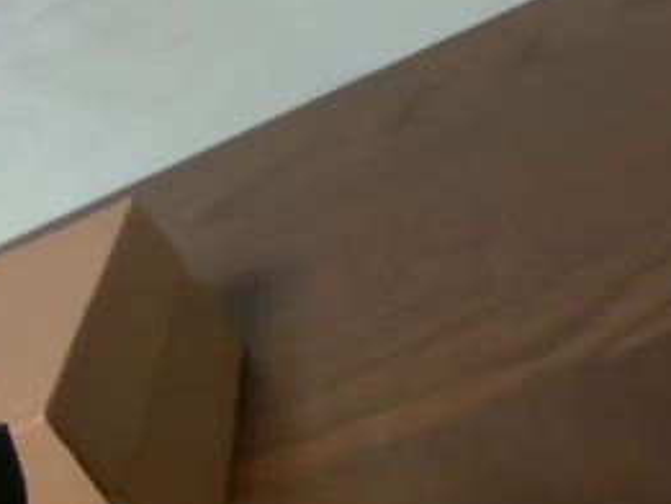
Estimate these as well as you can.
### How far away from the viewer does the spot at (294,50) sit, in centimeters? A rough figure will do.
60 centimetres

### the depth at the spot at (186,189), in centimeters? A rough figure will do.
61 centimetres

### How far does the spot at (366,21) lie from the point of view of this shot, in centimeters? A rough figure will do.
59 centimetres

### delta depth the spot at (127,57) vs the spot at (109,253), in centimeters? A rough figure will do.
26 centimetres

### What's the camera depth reading for the spot at (600,381), in centimeters? A rough figure will do.
31 centimetres

### Tell me how far into the scene the spot at (379,45) sits, measured from the camera. I need it in centimeters. A rough figure will do.
61 centimetres

### Between the spot at (600,381) and the spot at (186,189), how far is it, in centimeters? A rough figure will do.
38 centimetres

### If you stretched a string from the spot at (379,45) straight to the spot at (366,21), how long would it be, in centimeters? A rough figure will do.
2 centimetres

